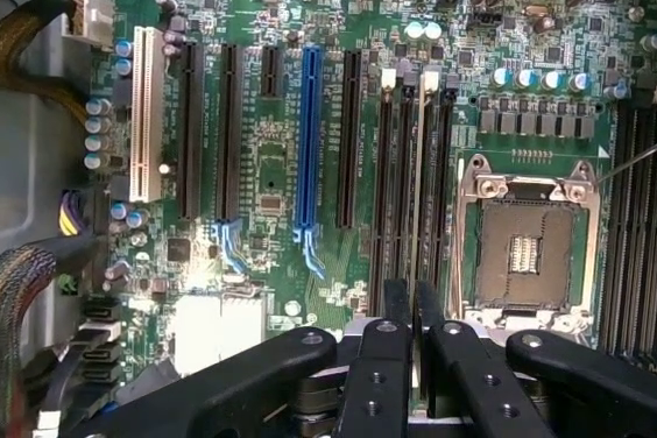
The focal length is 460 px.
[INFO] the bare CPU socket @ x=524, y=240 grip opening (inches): 2
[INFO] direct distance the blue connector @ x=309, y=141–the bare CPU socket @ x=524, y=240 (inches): 5
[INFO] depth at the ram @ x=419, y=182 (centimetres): 24
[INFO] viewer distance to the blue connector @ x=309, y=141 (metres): 0.23
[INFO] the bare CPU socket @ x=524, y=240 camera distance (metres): 0.24
